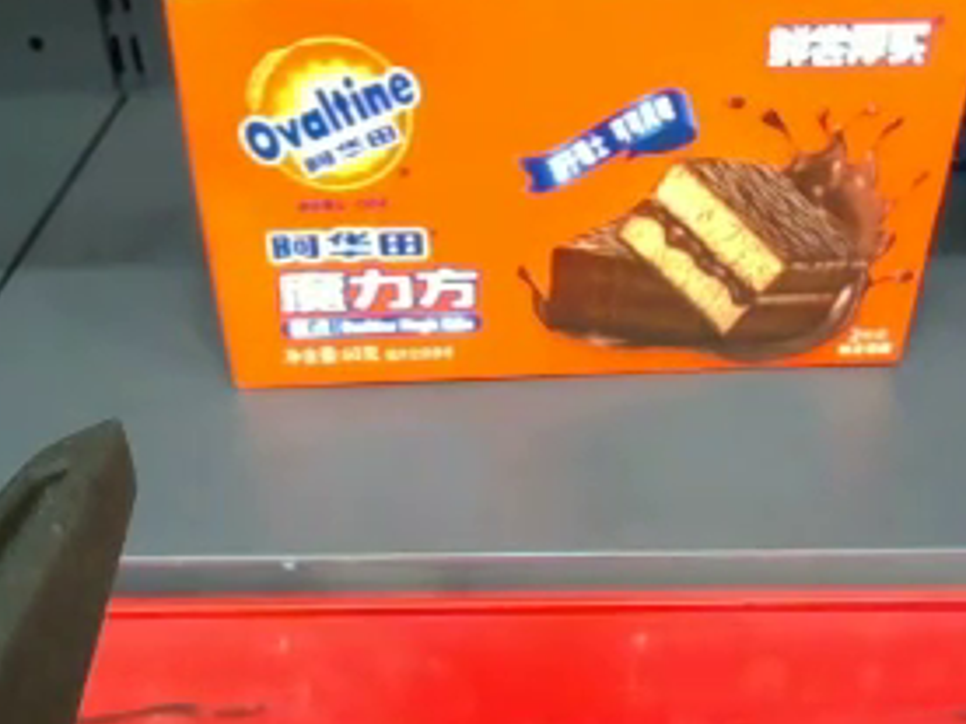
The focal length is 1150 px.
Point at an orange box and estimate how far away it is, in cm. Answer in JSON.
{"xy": [575, 134], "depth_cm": 26.5}
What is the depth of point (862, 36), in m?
0.250
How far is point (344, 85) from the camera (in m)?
0.259
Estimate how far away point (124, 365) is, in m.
0.316
